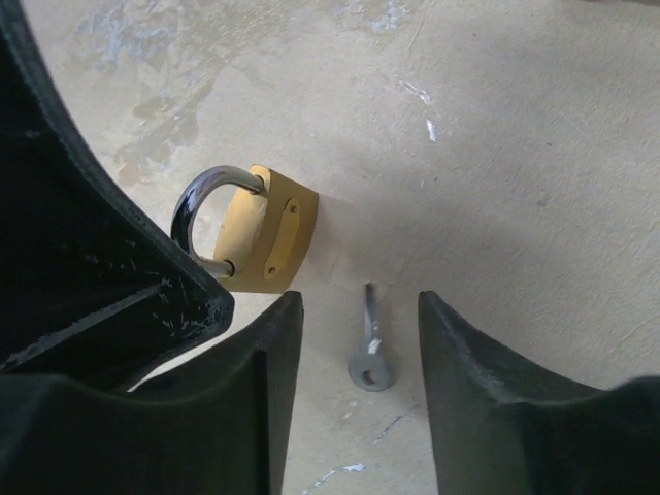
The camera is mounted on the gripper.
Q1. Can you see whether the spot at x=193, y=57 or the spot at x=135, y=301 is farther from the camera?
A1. spot at x=193, y=57

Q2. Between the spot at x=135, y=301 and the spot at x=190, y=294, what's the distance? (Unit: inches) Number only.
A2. 0.6

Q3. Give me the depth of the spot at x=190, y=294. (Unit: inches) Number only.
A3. 5.0

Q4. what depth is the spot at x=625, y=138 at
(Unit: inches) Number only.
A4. 6.0

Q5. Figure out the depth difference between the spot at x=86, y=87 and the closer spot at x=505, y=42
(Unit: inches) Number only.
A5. 4.0

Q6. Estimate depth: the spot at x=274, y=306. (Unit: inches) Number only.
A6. 4.9

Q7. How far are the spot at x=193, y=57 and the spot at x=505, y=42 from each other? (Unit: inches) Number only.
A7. 6.2

